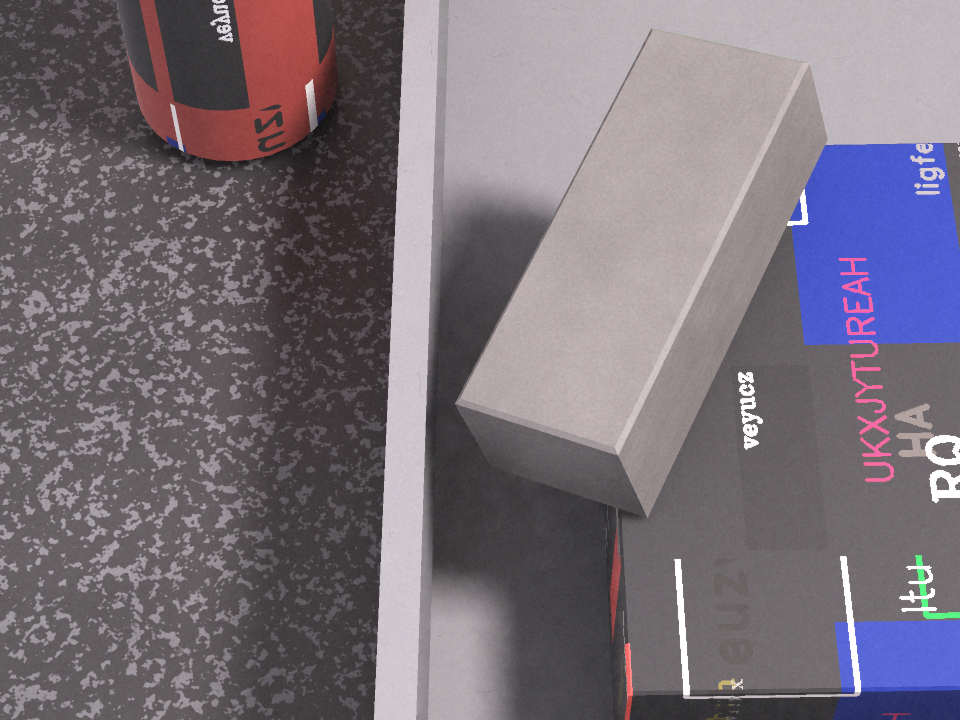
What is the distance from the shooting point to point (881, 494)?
0.568 m

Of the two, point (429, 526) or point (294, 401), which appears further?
point (294, 401)

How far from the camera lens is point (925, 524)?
1.849 feet

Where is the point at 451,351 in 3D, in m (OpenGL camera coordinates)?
(-0.009, 0.003, -0.662)

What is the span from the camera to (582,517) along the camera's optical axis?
63.2 cm

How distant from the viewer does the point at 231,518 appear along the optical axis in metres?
0.636

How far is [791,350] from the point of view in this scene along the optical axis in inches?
23.29

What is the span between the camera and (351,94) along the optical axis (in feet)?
2.353

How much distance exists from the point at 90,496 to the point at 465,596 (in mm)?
114

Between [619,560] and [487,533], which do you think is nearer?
[619,560]

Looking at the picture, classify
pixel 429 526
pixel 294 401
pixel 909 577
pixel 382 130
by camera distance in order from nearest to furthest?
pixel 909 577
pixel 429 526
pixel 294 401
pixel 382 130

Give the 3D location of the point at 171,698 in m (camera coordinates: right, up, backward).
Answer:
(-0.085, -0.093, -0.607)

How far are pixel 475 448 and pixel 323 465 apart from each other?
1.76 inches

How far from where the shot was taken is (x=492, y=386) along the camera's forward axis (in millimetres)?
553

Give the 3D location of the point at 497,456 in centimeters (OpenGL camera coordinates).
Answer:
(0.5, -2.5, -57.5)

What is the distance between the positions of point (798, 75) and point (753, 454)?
0.099 metres

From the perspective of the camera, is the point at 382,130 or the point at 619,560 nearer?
the point at 619,560

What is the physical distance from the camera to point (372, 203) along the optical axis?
0.694 metres

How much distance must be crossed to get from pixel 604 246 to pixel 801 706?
0.126 metres

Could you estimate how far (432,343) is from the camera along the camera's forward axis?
609 mm

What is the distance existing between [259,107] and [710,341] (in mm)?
181

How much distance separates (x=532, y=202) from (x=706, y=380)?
0.442 ft

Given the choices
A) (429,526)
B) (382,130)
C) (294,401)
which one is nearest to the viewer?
(429,526)
